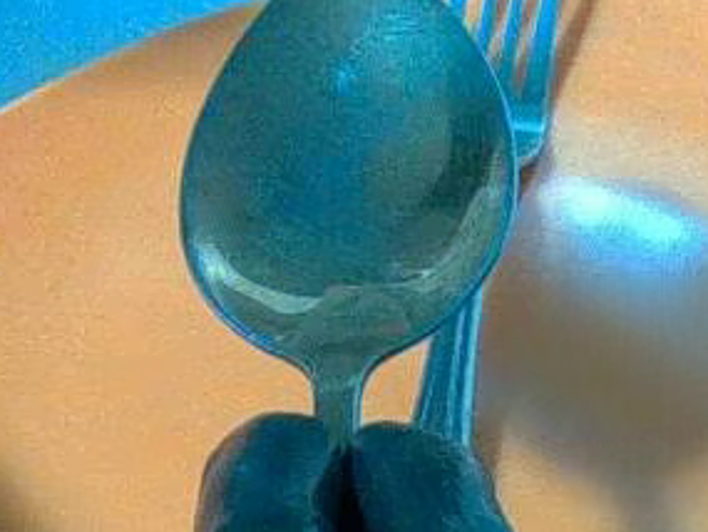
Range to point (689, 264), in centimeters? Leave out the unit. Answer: 19.1
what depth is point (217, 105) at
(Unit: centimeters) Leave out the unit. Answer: 13.8
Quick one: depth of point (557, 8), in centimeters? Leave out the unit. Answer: 22.6
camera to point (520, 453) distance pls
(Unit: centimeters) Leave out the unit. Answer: 16.2
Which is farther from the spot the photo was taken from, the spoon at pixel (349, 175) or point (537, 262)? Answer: point (537, 262)
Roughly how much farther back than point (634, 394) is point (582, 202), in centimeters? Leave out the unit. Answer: 2.8
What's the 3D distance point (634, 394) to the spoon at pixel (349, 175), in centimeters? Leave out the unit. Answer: 7.0
